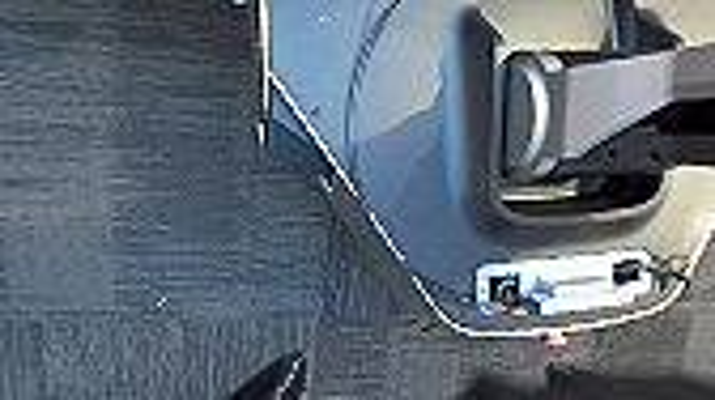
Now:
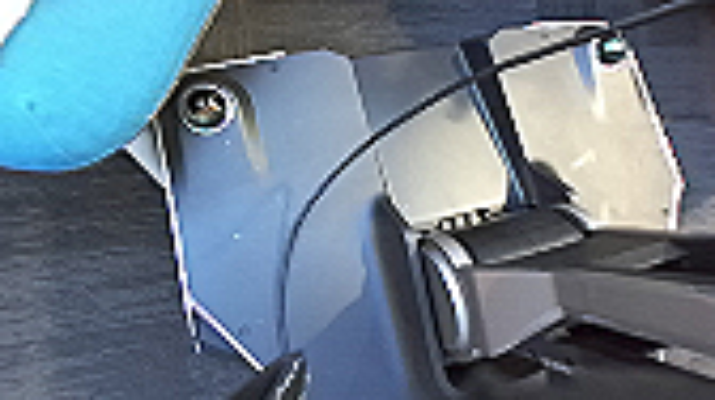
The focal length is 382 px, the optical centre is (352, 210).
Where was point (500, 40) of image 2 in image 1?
out of view
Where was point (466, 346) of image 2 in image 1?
[534, 157]
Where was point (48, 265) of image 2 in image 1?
[116, 58]
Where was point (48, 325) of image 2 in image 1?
[113, 115]
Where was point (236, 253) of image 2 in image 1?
[319, 36]
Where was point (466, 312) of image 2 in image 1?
[546, 118]
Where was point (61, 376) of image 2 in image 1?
[122, 165]
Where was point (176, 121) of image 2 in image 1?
out of view
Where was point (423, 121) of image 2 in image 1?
out of view
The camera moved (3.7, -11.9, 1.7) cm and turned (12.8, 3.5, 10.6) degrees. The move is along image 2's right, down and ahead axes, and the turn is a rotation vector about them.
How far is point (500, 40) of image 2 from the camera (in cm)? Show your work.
In image 1: out of view, so can't triangulate
Depth: about 50.7 cm
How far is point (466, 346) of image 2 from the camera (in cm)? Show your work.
In image 1: (534, 157)
Lens distortion: small
Corrected for the turn = (534, 157) rotated by (-12.8, -3.5, -10.6) degrees = (499, 213)
Shift in y = 213 - 346 = -133 px
Pixels from centre = 213 - 210 = 3 px
Depth = (focal length * move down - pixels from centre * move ahead) / shift = (382 * (-11.9) - 3 * 1.7) / (-133) = (-4545.8 - 5.1) / (-133) = -4550.9 / (-133) = 34.2 cm
